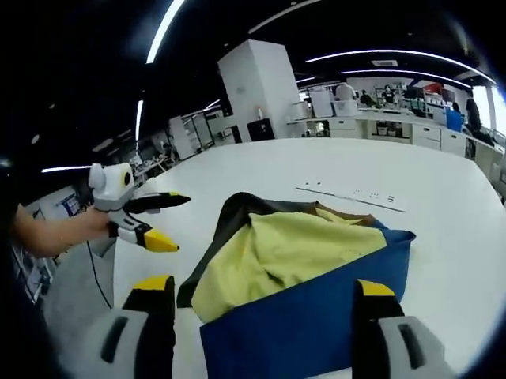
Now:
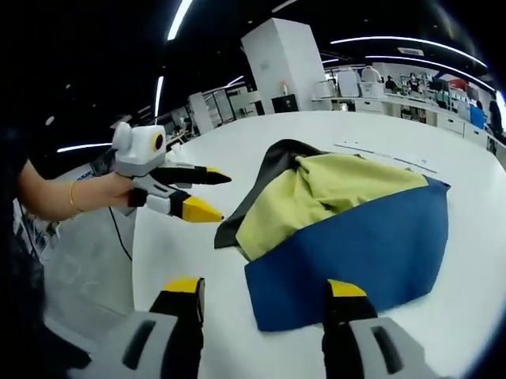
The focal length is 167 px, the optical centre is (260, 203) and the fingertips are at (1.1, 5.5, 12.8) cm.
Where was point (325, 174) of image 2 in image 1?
[273, 237]
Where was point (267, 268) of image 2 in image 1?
[218, 333]
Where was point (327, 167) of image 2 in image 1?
[276, 229]
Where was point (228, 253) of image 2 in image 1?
[187, 313]
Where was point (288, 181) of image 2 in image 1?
[240, 242]
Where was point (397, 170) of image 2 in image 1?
[352, 227]
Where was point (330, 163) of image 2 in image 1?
[280, 223]
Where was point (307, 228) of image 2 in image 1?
[244, 306]
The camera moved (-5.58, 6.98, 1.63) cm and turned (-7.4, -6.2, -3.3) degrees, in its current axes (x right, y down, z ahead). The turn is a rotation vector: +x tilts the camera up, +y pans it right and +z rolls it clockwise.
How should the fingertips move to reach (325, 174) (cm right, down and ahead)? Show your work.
Same point in image 1: (273, 237)
Lens distortion: too large to triangulate
Estimated depth ~ 25.1 cm
Right of the camera ~ 10.3 cm
Down from the camera ~ -4.7 cm
From the fingertips = (right, down, depth) - fingertips = (10.3, -4.7, 25.1) - (1.1, 5.5, 12.8) = (9.2, -10.2, 12.3) cm
Between the fingers? no
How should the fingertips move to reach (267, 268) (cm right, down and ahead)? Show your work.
Same point in image 1: (218, 333)
Lens distortion: too large to triangulate
Estimated depth ~ 16.8 cm
Right of the camera ~ 0.7 cm
Down from the camera ~ 7.0 cm
From the fingertips = (right, down, depth) - fingertips = (0.7, 7.0, 16.8) - (1.1, 5.5, 12.8) = (-0.4, 1.5, 4.0) cm
Between the fingers? no
